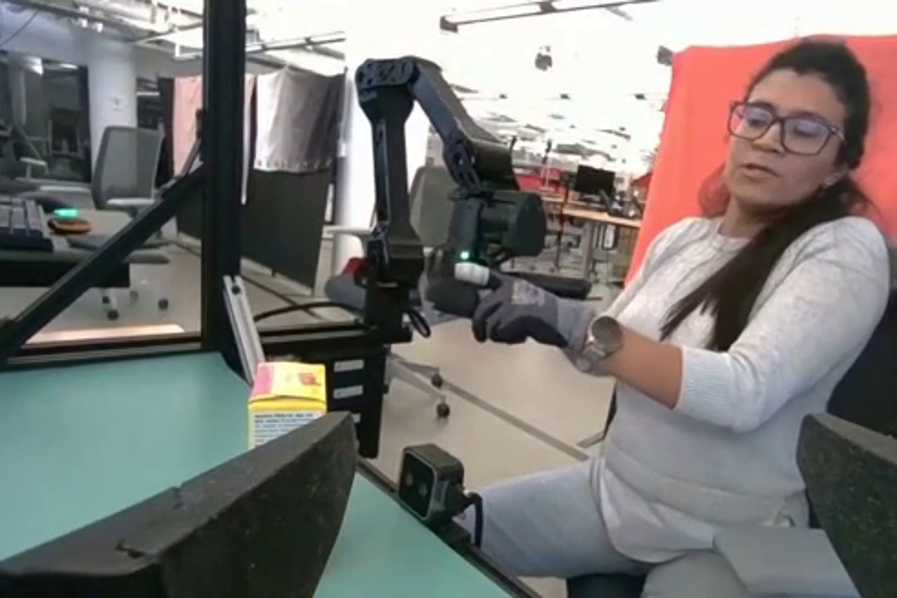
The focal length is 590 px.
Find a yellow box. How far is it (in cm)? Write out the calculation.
Pixel: (289, 392)
Edge pixels: (249, 405), (326, 405)
Size in pixels = 326 - 249 = 77 px
Actual size ≈ 4.2 cm
Distance = focal length × actual size / size in pixels = 590 × 4.2 / 77 = 32.2 cm
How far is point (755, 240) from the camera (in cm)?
71.1
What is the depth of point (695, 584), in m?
0.628
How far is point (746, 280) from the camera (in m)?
0.693
